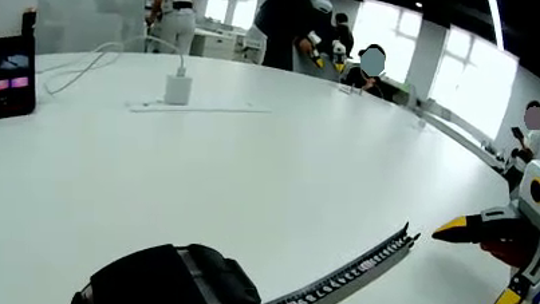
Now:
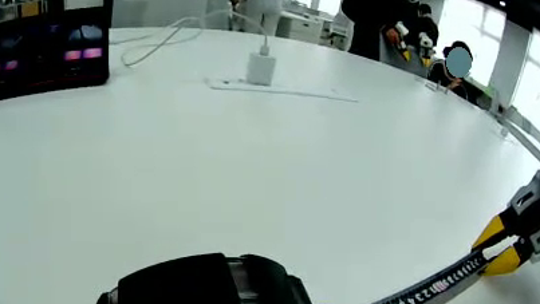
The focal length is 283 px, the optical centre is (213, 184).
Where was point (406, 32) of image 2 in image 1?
[319, 41]
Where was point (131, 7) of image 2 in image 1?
[50, 32]
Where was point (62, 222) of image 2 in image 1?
[11, 249]
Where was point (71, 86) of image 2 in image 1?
[0, 116]
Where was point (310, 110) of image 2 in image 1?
[226, 124]
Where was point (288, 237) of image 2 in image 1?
[219, 239]
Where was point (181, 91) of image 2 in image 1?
[104, 116]
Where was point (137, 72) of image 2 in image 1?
[61, 100]
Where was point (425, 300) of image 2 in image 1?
[354, 278]
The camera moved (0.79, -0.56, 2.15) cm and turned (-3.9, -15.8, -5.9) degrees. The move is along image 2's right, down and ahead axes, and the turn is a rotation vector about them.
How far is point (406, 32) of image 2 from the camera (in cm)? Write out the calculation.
Same point in image 1: (319, 41)
Lens distortion: too large to triangulate
Depth: about 103.1 cm
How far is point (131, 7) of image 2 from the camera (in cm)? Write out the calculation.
Same point in image 1: (50, 32)
Lens distortion: too large to triangulate
Depth: about 85.0 cm
